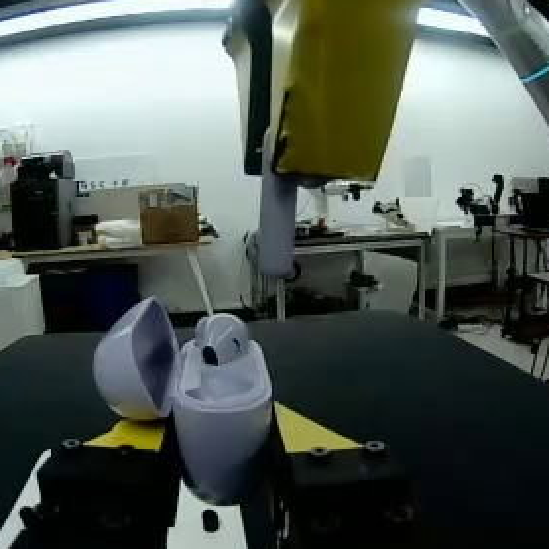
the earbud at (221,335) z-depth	0.108 m
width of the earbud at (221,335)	0.014 m
